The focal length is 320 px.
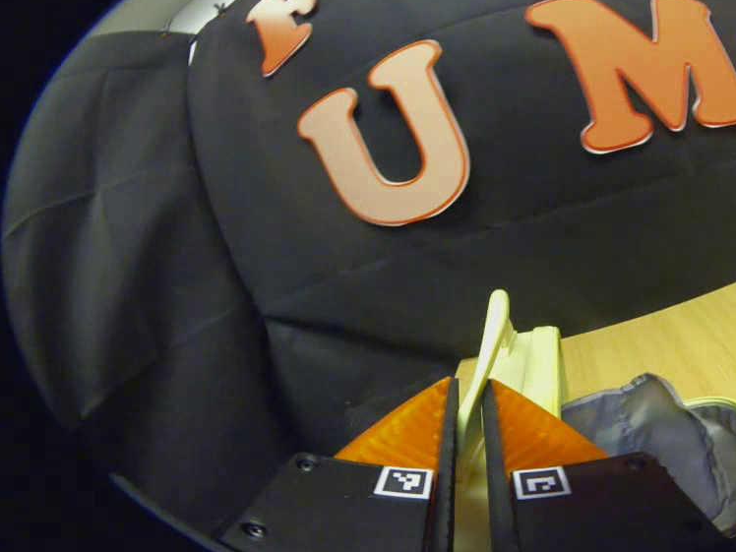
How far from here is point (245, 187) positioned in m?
0.74

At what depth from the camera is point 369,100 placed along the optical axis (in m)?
0.52

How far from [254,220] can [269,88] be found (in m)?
0.37

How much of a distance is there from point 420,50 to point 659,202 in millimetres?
567

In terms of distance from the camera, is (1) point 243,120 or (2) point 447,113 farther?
(1) point 243,120

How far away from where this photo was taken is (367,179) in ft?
1.99

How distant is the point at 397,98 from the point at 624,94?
16.30 inches

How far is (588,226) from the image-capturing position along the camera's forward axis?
479mm

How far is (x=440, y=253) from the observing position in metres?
0.64

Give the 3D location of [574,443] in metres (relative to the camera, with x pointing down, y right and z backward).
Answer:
(0.066, 0.061, -0.074)

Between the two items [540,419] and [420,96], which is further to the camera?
[420,96]

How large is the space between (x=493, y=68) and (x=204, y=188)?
792 mm

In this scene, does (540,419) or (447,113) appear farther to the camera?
(447,113)

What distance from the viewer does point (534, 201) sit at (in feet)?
1.63

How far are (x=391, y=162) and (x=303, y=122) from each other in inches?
8.89

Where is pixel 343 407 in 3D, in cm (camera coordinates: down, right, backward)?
(43.3, -9.7, -85.9)

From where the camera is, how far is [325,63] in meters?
0.51

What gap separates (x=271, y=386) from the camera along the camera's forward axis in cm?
72.0

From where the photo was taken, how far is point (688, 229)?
378mm

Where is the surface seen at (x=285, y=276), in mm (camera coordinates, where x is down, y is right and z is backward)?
(6, -226, -842)

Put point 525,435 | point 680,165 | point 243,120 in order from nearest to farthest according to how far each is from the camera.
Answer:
point 525,435 < point 680,165 < point 243,120

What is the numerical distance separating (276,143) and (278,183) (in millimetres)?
106

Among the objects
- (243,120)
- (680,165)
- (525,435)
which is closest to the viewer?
(525,435)
